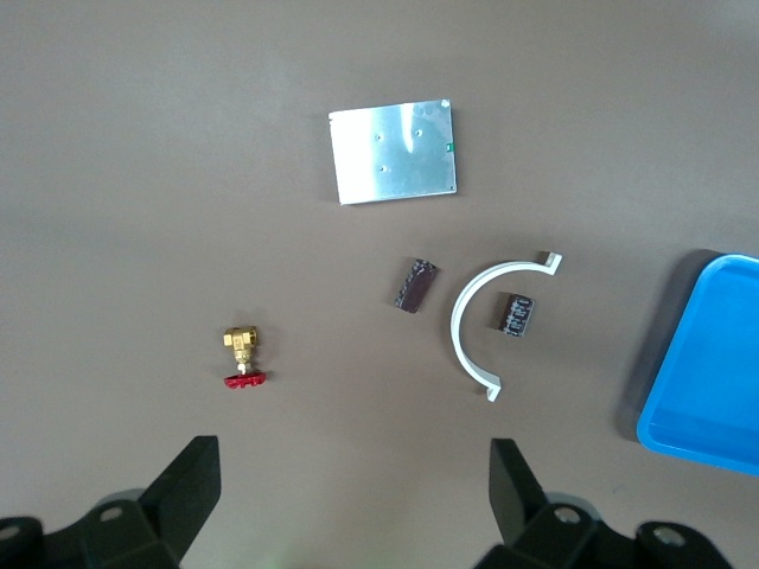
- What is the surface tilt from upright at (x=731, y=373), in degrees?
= 90
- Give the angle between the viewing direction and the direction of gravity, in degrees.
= 13
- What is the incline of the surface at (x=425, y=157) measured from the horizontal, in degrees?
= 1
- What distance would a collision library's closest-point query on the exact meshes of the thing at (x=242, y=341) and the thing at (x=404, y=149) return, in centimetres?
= 19.9
